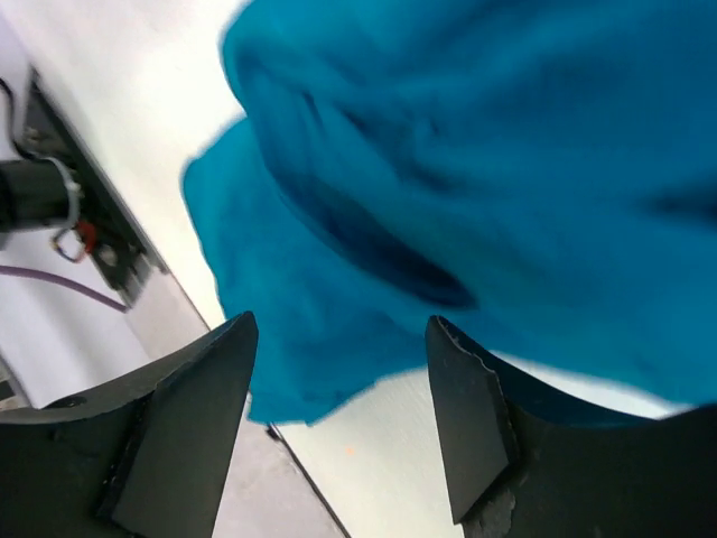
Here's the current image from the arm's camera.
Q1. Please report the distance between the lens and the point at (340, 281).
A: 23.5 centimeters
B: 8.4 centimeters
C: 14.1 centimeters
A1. A

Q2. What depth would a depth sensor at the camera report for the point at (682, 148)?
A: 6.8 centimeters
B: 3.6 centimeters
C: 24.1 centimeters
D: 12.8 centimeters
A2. D

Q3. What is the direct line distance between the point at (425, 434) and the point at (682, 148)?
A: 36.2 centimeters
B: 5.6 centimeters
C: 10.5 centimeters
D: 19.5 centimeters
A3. D

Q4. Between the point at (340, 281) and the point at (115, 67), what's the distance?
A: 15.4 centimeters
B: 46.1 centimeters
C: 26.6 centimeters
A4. C

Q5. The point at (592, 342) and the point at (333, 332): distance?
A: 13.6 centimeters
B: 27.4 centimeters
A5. A

